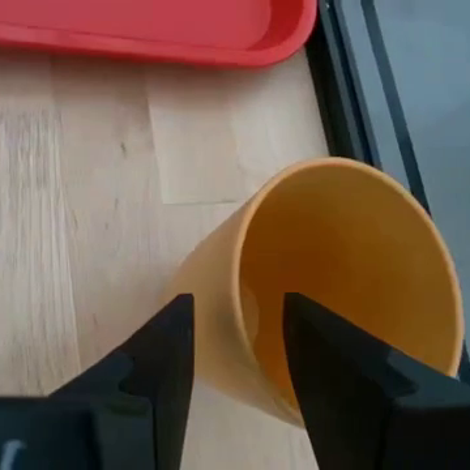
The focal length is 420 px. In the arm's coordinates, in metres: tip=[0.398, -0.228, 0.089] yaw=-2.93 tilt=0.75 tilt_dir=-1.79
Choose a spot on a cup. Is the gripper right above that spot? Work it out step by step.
Cup: pixel (351, 300)
Spot straight below the gripper: (145, 336)
Offset right in the image ≈ 0.056 m
Offset up in the image ≈ 0.008 m
Image right, in the arm's axes = (cos(yaw), sin(yaw)) = (cos(-2.93), sin(-2.93)) = (-0.978, -0.210)
Image up, in the arm's axes = (-sin(yaw), cos(yaw)) = (0.210, -0.978)
Move = offset right × image right + offset up × image up = 0.056 × (-0.978, -0.210) + 0.008 × (0.210, -0.978) = (-0.053, -0.020) m
Target = tip + move = (0.398, -0.228) + (-0.053, -0.020) = (0.345, -0.248) m
Distance to move = √((-0.053)² + (-0.020)²) = 0.057 m
Lined up (within 0.02 m)? 0.057 ≥ 0.02, so no
